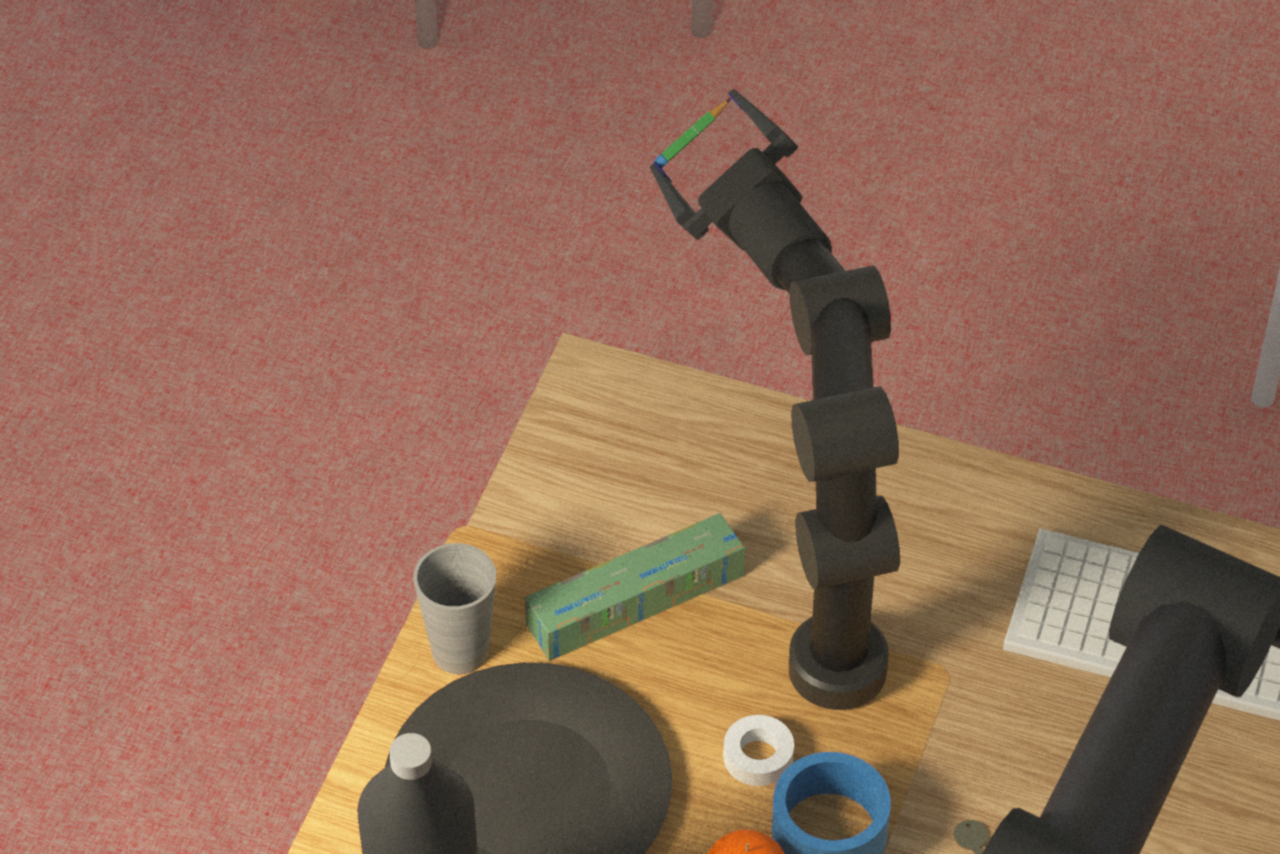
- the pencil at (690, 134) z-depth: 2.99 m
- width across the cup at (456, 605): 0.06 m
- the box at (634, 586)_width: 0.06 m
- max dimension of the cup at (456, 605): 0.11 m
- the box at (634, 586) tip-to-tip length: 0.20 m
